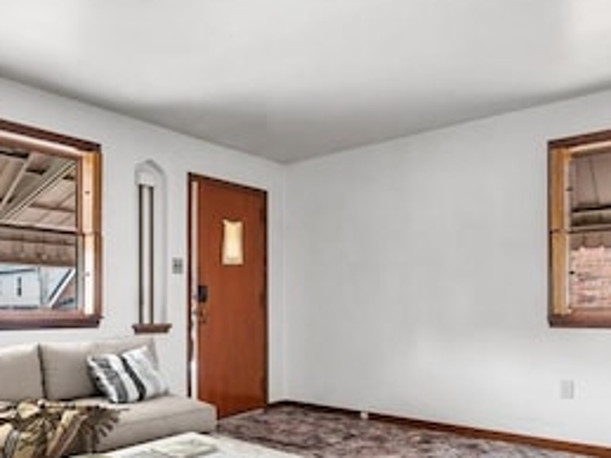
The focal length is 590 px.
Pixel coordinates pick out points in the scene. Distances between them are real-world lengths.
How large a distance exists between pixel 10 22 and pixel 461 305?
158 inches

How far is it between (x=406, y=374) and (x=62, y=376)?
310 centimetres

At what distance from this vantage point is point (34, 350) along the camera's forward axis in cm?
351

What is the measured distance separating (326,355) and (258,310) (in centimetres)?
81

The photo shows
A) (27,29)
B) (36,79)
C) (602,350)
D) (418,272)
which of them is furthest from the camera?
(418,272)

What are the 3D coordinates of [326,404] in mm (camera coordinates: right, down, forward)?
(142, 1766, 5907)

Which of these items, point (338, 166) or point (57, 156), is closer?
point (57, 156)

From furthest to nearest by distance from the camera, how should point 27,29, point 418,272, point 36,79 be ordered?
point 418,272 → point 36,79 → point 27,29

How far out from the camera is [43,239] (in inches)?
159

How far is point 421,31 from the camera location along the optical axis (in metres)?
3.49

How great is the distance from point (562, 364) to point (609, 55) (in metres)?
2.18

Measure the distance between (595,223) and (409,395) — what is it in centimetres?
201

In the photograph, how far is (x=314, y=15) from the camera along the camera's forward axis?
318cm

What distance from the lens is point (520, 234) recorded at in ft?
16.4

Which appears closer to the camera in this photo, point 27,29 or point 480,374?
point 27,29

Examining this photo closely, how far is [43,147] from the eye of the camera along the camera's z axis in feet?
13.1

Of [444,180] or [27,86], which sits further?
[444,180]

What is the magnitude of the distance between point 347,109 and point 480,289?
5.97 ft

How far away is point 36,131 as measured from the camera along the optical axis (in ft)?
12.7

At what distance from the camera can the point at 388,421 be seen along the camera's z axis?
18.0 feet

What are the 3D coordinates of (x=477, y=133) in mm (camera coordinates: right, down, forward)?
(1323, -765, 5267)

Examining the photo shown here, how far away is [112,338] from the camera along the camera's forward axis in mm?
4289

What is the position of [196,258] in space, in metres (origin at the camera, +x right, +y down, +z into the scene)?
(-1.03, 0.28, 5.22)
